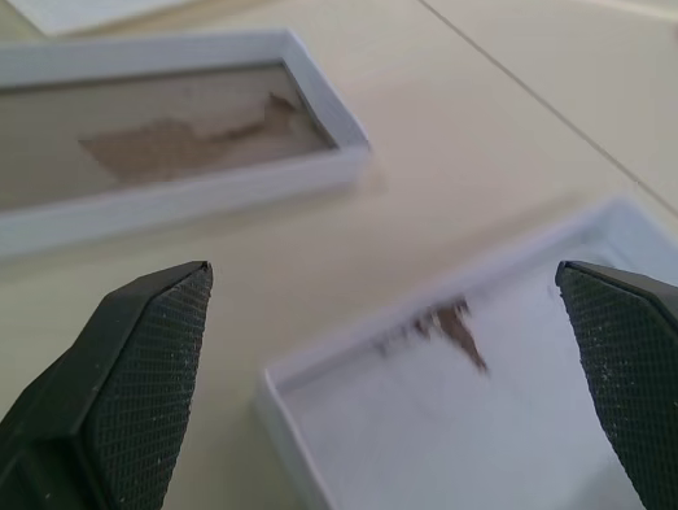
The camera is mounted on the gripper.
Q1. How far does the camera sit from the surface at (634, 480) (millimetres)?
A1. 77

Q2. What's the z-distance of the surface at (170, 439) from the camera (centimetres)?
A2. 7.8

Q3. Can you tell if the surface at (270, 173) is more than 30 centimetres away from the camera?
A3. No.

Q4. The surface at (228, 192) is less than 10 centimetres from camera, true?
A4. No.

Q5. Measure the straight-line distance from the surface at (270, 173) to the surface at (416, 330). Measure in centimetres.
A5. 8.3

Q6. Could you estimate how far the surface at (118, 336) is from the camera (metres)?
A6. 0.067

